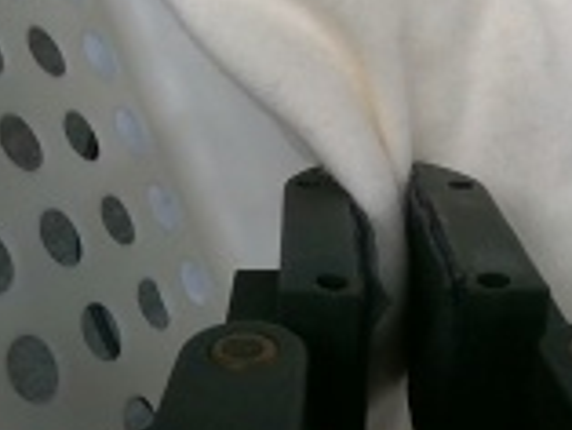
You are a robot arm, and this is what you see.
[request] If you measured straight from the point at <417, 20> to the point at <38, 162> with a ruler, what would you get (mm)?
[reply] 60 millimetres
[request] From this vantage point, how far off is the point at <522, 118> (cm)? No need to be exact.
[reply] 13 centimetres
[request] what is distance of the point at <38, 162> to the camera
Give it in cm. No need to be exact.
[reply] 11 centimetres
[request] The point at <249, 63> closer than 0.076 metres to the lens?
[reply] no
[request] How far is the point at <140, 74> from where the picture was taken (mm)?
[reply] 148 millimetres
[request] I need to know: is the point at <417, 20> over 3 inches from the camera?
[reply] yes
